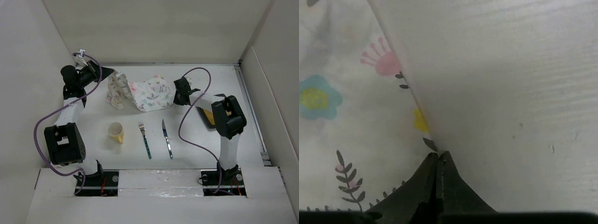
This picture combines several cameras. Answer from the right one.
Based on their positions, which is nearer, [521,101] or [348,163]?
[521,101]

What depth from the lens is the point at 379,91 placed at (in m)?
0.145

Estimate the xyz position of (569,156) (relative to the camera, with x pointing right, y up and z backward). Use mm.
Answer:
(56, -21, -137)

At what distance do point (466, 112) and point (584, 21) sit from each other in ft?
0.209

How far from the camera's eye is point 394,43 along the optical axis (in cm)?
13.9

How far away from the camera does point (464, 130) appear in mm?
143

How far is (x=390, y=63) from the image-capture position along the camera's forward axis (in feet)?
0.464

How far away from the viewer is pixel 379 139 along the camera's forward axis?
0.493ft

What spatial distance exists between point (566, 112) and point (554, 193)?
0.040m

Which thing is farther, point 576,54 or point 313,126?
point 313,126

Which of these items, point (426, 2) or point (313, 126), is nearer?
point (426, 2)

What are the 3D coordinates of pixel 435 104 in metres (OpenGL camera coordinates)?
(-0.006, 0.004, -0.142)

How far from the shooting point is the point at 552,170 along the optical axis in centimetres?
14.0

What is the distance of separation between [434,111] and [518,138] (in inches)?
1.63

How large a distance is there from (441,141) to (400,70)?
3.9 cm

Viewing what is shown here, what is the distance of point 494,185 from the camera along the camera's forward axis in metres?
0.146

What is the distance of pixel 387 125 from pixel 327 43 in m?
0.049

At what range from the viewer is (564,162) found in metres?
0.138

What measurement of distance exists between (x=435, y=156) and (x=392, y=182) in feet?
0.116

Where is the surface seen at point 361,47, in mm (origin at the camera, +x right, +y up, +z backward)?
(-41, 30, -142)

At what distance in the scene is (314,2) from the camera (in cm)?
14.1
